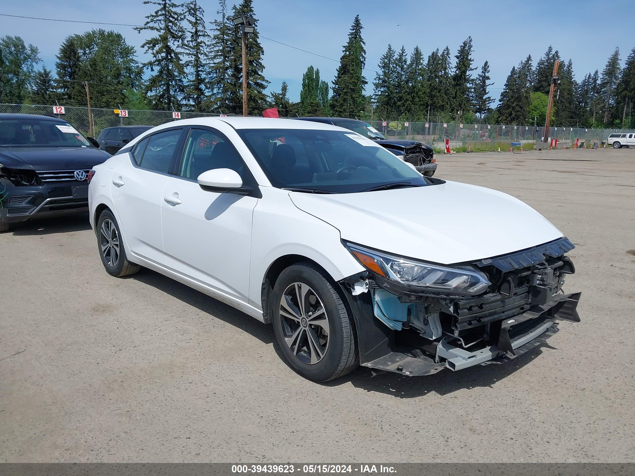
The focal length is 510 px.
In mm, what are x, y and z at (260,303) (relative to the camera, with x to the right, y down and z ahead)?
(-410, 472, 3650)

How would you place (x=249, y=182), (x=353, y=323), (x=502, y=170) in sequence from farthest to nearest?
1. (x=502, y=170)
2. (x=249, y=182)
3. (x=353, y=323)

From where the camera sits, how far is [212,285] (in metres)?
4.08

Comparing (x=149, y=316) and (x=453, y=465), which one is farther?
(x=149, y=316)

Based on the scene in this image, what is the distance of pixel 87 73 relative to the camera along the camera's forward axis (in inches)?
3004

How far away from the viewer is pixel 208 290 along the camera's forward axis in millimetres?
4172

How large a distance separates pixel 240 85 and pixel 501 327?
60317 mm

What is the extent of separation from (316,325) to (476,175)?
15529 mm

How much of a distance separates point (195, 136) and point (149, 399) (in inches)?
91.9

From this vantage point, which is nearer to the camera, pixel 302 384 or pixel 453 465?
pixel 453 465

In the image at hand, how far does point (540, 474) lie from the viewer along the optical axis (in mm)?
2496

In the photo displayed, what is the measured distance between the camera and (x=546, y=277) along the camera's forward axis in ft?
10.6

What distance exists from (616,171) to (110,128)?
783 inches

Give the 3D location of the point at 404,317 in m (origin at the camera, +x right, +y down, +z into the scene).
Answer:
(0.52, 0.47, 2.99)

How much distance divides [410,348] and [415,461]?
68 centimetres

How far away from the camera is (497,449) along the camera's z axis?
2691 mm

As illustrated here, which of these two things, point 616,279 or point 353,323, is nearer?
point 353,323

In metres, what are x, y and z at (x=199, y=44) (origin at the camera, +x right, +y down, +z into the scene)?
(-14.13, -23.04, 60.34)

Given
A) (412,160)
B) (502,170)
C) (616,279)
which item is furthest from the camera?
(502,170)

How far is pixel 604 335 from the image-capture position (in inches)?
162

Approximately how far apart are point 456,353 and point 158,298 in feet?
10.5

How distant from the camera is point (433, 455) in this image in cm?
265

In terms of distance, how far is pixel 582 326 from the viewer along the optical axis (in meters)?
4.29
